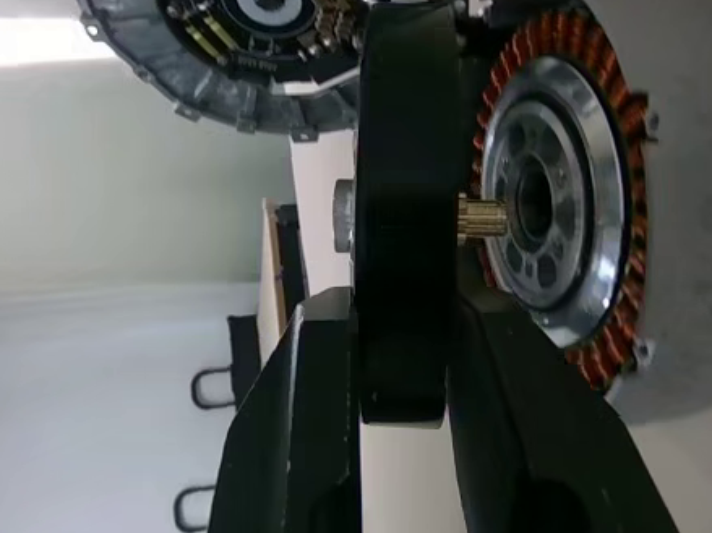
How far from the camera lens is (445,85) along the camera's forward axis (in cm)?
8.9

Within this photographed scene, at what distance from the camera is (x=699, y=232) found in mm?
100

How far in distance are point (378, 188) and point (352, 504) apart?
0.039 m

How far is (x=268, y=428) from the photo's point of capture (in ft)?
0.224

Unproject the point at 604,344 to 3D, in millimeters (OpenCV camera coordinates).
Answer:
(44, 14, 117)

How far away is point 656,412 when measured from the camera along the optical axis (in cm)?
12.0

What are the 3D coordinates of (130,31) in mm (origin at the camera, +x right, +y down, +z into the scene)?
(-56, -59, 154)

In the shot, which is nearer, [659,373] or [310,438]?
[310,438]

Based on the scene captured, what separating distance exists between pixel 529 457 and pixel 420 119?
0.148ft

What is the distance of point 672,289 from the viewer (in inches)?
4.05

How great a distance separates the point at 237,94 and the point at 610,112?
0.101m

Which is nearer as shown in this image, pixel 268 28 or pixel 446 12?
pixel 446 12

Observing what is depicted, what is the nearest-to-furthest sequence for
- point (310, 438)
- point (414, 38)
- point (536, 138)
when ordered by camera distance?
1. point (310, 438)
2. point (414, 38)
3. point (536, 138)

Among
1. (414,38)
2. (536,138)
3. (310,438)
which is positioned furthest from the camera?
(536,138)

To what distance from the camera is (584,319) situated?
121 mm

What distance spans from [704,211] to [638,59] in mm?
25

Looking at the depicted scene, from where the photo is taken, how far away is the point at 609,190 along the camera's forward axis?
109 millimetres

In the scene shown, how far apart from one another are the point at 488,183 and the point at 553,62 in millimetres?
38

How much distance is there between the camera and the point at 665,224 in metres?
0.098

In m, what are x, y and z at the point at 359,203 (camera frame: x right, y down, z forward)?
(0.000, -0.009, 0.085)

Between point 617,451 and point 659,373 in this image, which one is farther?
point 659,373

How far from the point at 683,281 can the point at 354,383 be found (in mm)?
60

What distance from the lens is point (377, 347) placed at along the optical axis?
91mm
